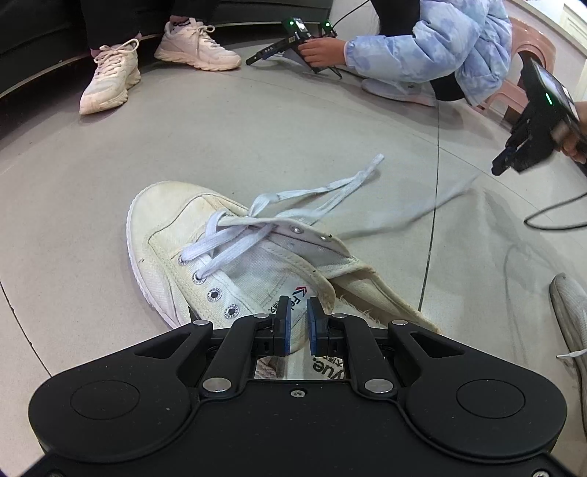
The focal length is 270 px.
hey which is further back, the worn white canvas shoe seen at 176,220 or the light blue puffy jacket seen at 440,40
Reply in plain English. Of the worn white canvas shoe seen at 176,220 and the light blue puffy jacket seen at 440,40, the one sitting further away is the light blue puffy jacket.
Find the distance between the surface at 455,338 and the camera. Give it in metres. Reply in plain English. The z-distance from the camera to the surface at 455,338 is 0.199 m.
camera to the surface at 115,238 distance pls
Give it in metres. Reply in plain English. Measured from the camera, the surface at 115,238 is 0.215 m away.
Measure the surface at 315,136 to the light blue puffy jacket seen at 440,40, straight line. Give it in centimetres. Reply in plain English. The distance of the surface at 315,136 from the light blue puffy jacket seen at 440,40 is about 38.2 cm.
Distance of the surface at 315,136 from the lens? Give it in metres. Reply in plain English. The z-distance from the camera to the surface at 315,136 is 0.386 m.
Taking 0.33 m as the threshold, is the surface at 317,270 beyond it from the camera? No.
